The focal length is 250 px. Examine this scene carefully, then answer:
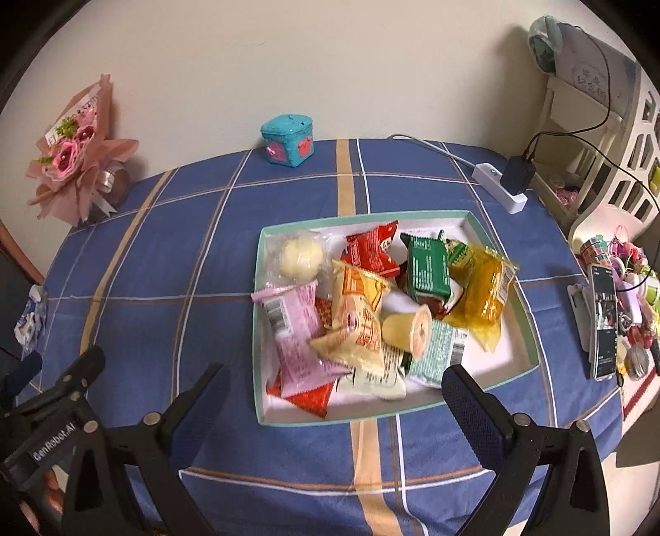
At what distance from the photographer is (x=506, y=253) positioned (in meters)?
0.311

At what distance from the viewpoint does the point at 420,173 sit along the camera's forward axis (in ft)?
1.340

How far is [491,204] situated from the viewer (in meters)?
0.368

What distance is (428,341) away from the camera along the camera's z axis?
8.74 inches

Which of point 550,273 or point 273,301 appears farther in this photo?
point 550,273

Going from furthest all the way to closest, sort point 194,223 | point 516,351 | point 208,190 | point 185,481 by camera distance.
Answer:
point 208,190, point 194,223, point 516,351, point 185,481

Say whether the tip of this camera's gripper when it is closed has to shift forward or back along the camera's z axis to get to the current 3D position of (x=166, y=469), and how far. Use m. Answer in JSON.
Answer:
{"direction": "back", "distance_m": 0.087}

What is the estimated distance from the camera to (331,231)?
32.5 centimetres

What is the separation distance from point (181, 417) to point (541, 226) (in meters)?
0.540

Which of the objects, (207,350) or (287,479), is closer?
(287,479)

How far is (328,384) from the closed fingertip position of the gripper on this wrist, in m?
0.106

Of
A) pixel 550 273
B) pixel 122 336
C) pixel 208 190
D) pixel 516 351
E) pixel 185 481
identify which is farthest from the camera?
pixel 208 190

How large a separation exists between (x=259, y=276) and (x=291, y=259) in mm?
41

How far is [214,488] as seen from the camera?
17.4cm

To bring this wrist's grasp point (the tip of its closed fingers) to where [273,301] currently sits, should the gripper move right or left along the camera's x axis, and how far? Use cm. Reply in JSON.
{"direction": "left", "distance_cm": 5.7}

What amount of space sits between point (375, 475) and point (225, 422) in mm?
154

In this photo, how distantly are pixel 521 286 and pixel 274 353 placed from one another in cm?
32.7

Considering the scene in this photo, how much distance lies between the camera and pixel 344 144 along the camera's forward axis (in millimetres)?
475

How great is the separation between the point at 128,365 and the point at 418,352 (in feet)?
1.154

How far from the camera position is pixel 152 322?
277mm

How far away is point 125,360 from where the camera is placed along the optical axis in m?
0.247

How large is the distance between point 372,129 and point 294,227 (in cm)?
34.6

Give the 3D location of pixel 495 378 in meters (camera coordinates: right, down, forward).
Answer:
(0.174, 0.096, 0.223)

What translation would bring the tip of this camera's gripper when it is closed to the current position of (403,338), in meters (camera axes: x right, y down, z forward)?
(0.056, 0.004, 0.074)

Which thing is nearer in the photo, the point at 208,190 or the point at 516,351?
the point at 516,351

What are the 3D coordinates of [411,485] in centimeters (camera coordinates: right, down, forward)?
(7.2, 18.2, 17.7)

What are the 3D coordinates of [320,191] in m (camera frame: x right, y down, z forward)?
(-0.022, -0.158, 0.386)
